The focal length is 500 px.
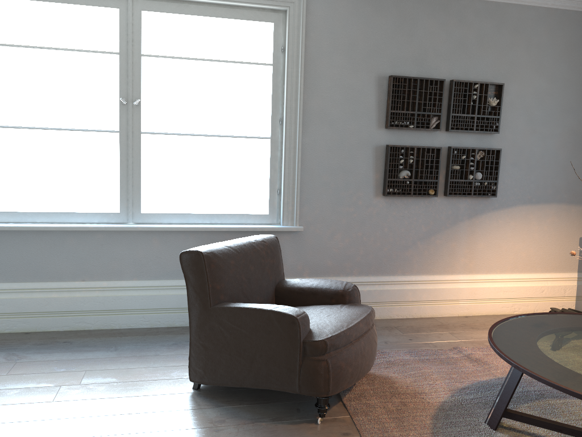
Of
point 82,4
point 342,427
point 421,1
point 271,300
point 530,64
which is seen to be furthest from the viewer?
point 530,64

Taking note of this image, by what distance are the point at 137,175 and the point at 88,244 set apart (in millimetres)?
615

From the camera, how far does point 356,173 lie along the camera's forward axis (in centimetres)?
407

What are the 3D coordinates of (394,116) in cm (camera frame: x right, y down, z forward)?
(83, -78, 403)

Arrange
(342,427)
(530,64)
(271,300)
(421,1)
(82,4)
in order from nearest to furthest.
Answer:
(342,427) < (271,300) < (82,4) < (421,1) < (530,64)

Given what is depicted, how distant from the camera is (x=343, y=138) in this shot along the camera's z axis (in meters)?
4.02

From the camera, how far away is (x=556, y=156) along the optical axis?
445 cm

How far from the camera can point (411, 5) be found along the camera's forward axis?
158 inches

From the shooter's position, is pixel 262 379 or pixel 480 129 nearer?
pixel 262 379

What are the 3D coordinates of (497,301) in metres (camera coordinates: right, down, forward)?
(1.81, 0.76, 4.43)

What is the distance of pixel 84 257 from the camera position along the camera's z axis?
370cm

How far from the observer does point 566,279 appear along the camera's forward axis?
458 cm

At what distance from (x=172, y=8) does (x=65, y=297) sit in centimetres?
224

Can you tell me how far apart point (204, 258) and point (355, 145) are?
1.86 metres

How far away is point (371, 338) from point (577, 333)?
3.32 ft

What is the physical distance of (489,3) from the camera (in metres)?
4.16

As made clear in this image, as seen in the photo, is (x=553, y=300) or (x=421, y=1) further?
(x=553, y=300)

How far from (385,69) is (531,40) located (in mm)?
1345

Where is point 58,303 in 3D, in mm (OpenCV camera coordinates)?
(-1683, 640, 3654)

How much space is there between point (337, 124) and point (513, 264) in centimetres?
203

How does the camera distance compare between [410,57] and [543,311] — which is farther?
[543,311]

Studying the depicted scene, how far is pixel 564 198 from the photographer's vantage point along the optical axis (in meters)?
4.51

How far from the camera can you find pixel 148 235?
12.4 feet
